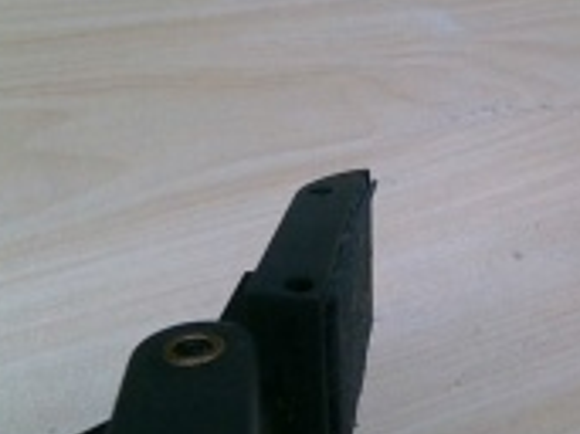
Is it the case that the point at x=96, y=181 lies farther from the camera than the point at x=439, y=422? Yep
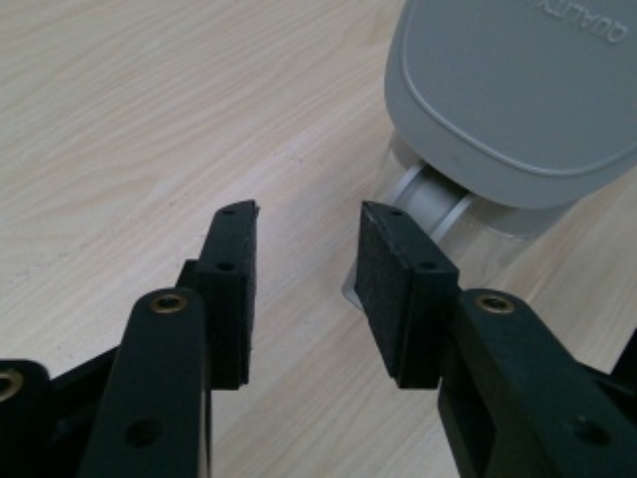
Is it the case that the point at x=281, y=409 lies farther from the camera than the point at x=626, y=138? Yep
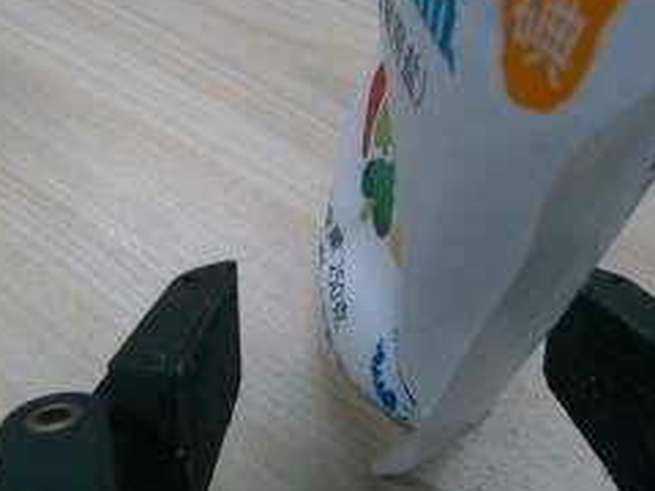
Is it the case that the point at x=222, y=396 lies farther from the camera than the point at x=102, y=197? Nope
